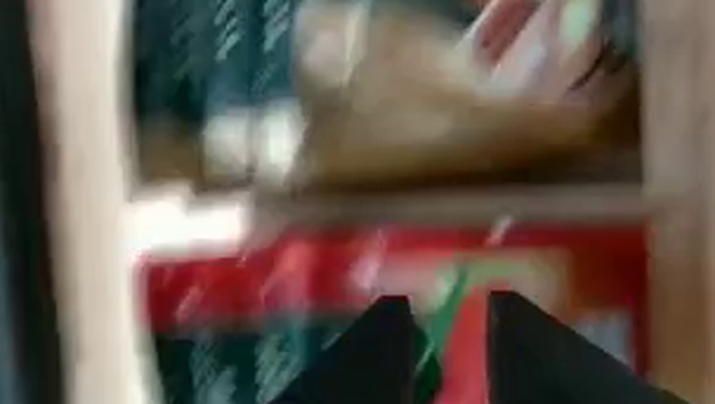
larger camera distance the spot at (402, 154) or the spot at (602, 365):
The spot at (402, 154).
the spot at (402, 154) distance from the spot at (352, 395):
0.043 m.
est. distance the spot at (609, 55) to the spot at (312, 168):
0.046 m.
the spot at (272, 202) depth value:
0.116 m.
